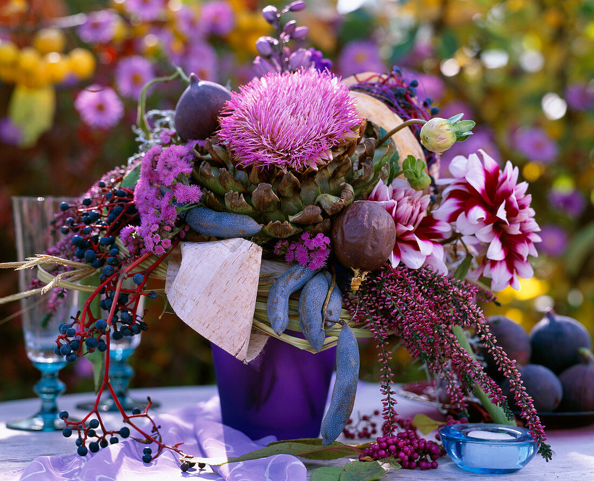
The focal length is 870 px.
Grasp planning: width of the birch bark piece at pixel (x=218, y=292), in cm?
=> 6.5
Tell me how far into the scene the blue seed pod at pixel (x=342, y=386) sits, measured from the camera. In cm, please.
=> 61.5
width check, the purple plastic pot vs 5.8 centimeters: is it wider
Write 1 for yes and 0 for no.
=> 1
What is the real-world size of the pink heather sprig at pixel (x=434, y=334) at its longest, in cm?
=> 18.6
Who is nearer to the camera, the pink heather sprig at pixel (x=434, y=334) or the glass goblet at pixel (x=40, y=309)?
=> pink heather sprig
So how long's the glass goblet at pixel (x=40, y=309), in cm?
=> 20.7
